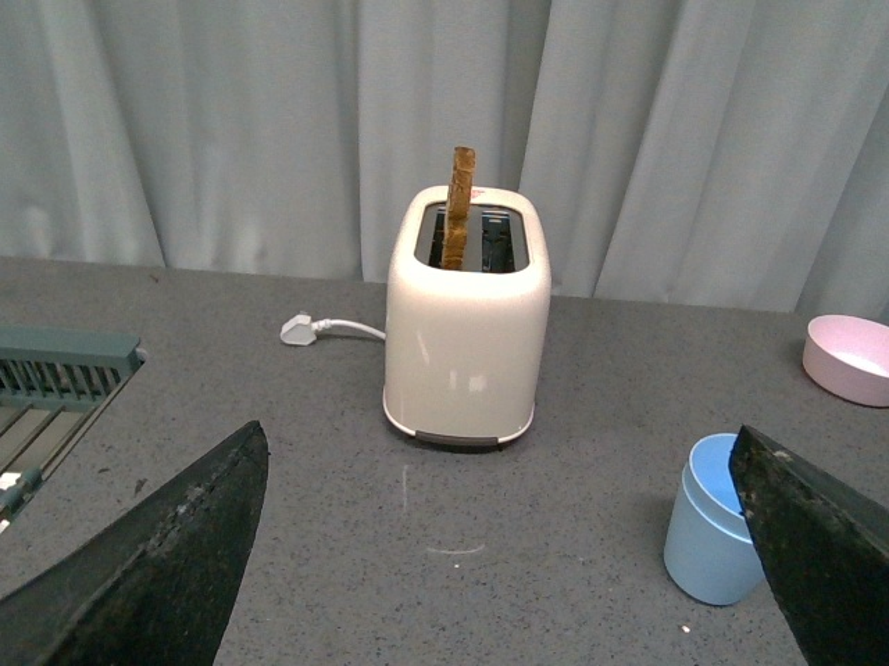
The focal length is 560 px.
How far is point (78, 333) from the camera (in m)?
0.60
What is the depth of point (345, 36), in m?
0.59
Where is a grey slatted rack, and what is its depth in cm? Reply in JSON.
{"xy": [54, 382], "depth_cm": 60.8}
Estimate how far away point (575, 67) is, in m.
0.57
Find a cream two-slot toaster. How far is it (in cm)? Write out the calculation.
Position in the image: (468, 335)
Endpoints: (386, 312), (546, 320)
Span in the image = √((546 - 386)² + (320 - 312)²) = 160 px
Physical span ≈ 12.5 cm
Distance from the camera = focal length × physical span / span in the image = 560 × 12.5 / 160 = 43.8 cm
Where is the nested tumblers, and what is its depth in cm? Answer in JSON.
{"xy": [718, 521], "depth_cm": 34.3}
